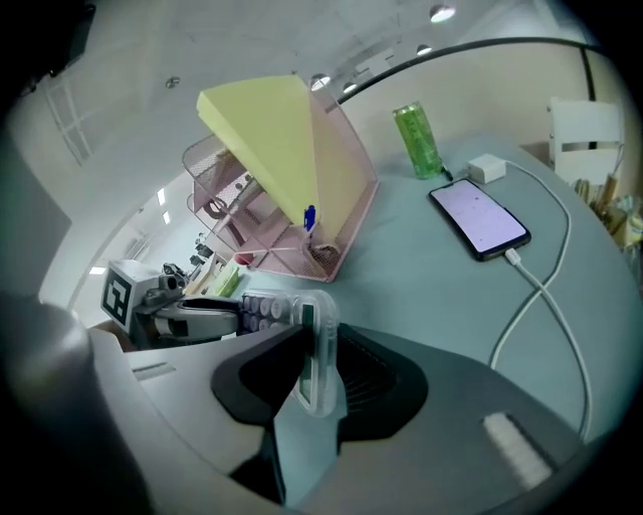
Is pixel (324, 320) further back in the scene than pixel (329, 184)?
A. No B. Yes
A
Estimate how far from the lens pixel (202, 340) is.
A. 20.3 centimetres B. 12.9 centimetres
B
From the camera's point of view, is pixel (403, 189) more than 70 centimetres away?
A. No B. Yes
A
Measure how far pixel (403, 189) and pixel (390, 154) are from each other.
A. 16.3 centimetres B. 26.9 centimetres
B
Which is farther from the spot the photo was taken from, pixel (387, 274) or pixel (383, 188)?
A. pixel (383, 188) B. pixel (387, 274)
A
Depth to pixel (390, 154), please.
A. 26.9 centimetres B. 44.7 centimetres C. 123.3 centimetres D. 74.2 centimetres
B
